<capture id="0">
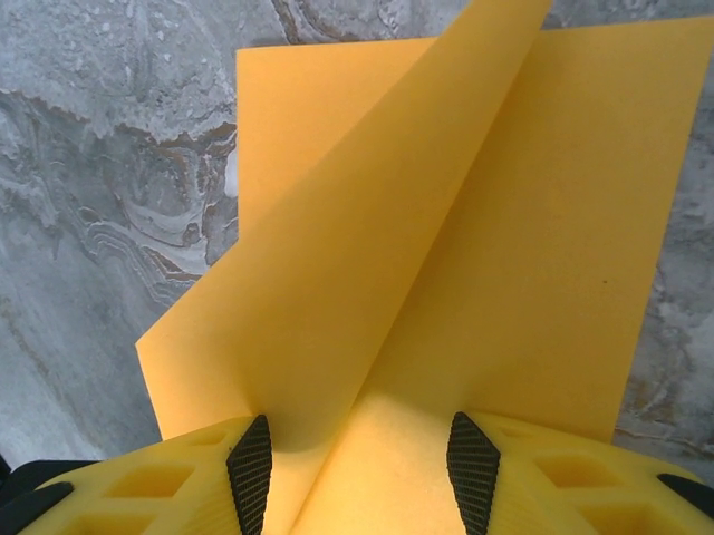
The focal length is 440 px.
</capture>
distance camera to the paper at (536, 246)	3.0 in
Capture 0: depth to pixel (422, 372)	3.7 in
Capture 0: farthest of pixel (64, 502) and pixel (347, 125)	Pixel (347, 125)
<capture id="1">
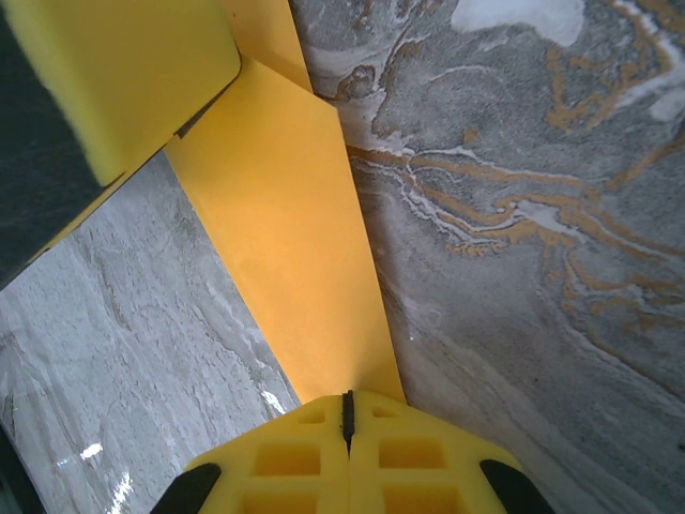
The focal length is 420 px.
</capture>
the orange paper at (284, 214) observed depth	3.9 in
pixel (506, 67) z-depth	2.7 in
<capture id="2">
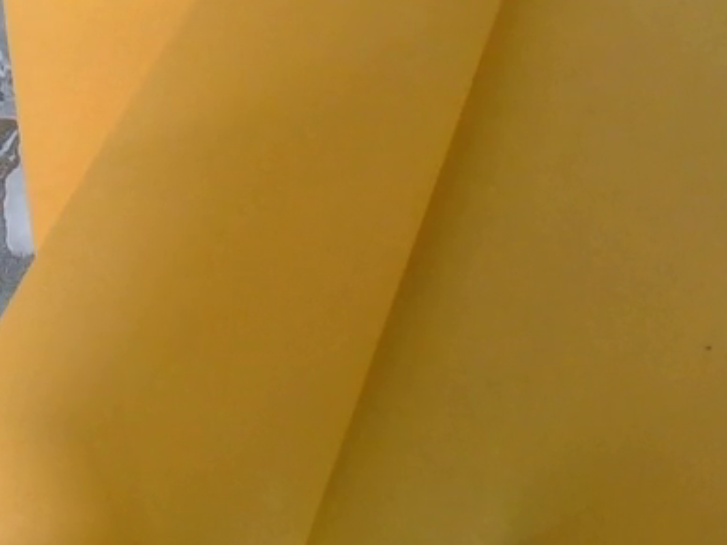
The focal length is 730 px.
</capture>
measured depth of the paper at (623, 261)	2.9 in
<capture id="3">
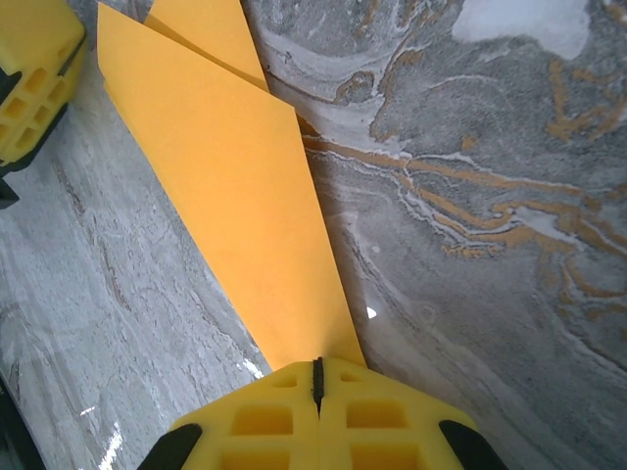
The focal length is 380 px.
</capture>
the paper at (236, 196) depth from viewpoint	4.1 in
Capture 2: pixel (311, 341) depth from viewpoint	3.2 in
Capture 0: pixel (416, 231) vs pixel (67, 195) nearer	Pixel (416, 231)
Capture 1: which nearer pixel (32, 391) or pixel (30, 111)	Pixel (30, 111)
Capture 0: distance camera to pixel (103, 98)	6.0 in
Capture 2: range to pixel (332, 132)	3.1 in
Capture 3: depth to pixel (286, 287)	3.8 in
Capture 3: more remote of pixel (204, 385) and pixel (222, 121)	Pixel (204, 385)
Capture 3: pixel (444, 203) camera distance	2.9 in
